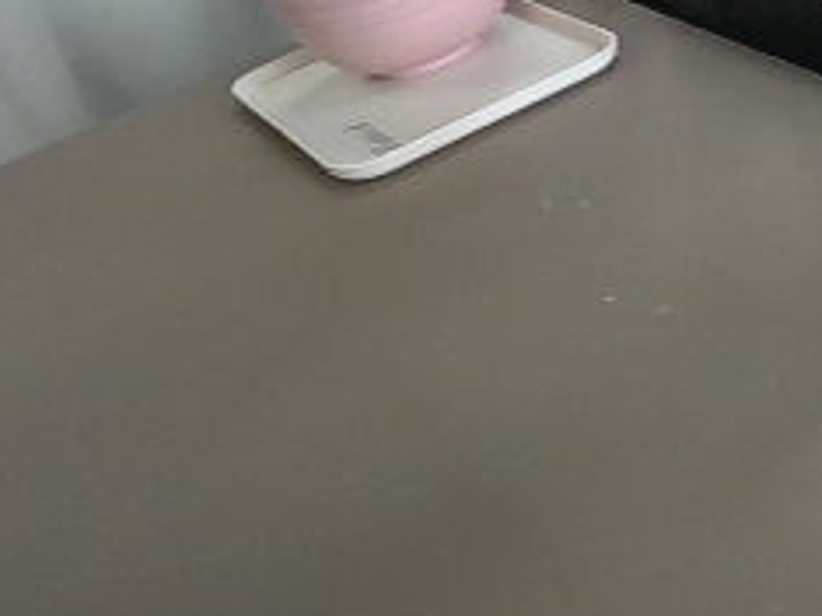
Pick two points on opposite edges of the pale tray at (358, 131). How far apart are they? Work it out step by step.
Physical size ≈ 27.2 cm
Opposite edges: (278, 129), (618, 44)
Size in the image = √((618 − 278)² + (129 − 44)²) = 350 px
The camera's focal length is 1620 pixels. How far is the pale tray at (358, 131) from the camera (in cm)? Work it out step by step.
Distance from the camera = focal length × physical size / size in the image = 1620 × 27.2 / 350 = 125.9 cm
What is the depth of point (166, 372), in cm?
89.9
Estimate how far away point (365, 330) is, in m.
0.873
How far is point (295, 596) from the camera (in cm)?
66.6
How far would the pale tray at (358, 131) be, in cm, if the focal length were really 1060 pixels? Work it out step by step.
Distance from the camera = focal length × physical size / size in the image = 1060 × 27.2 / 350 = 82.4 cm
